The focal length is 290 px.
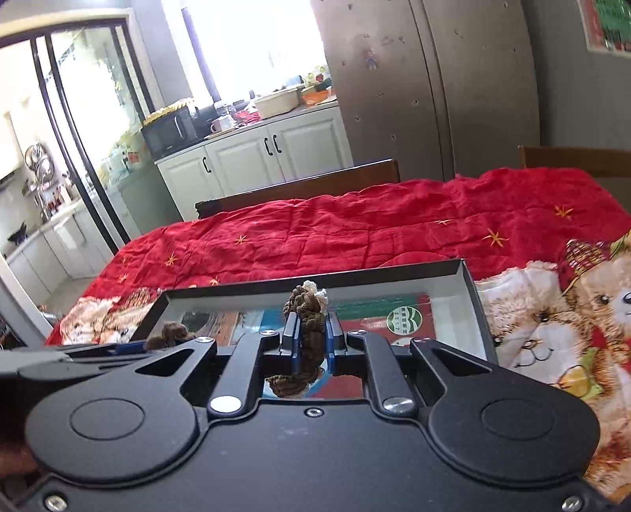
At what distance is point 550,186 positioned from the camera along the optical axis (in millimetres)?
315

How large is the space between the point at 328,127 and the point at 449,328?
4.901 ft

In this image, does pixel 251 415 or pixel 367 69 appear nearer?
pixel 251 415

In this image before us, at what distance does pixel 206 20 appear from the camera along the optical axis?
5.200ft

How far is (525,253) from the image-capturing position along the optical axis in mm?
241

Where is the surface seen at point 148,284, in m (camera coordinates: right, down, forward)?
(-0.265, 0.058, 0.415)

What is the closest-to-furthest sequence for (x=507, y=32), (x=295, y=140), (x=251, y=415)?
1. (x=251, y=415)
2. (x=507, y=32)
3. (x=295, y=140)

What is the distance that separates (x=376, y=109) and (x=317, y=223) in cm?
90.1

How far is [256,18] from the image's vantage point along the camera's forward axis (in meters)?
1.56

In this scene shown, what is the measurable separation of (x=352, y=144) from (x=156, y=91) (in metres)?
1.75

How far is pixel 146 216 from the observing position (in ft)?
6.36

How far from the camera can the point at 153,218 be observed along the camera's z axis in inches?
78.19

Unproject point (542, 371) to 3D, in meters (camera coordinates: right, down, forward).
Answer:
(0.166, 0.089, 0.151)

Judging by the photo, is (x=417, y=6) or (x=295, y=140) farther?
(x=295, y=140)

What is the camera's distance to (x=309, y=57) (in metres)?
1.67

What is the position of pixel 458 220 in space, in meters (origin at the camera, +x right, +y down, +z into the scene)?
(0.178, -0.034, 0.329)

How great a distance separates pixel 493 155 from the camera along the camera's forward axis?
3.507ft

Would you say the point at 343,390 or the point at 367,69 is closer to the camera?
the point at 343,390

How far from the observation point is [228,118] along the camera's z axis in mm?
1687

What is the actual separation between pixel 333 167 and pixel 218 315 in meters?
1.47

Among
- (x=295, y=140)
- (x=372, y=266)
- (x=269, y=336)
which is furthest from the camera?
(x=295, y=140)

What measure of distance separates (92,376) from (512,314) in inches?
11.21

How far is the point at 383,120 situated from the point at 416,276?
1.06m
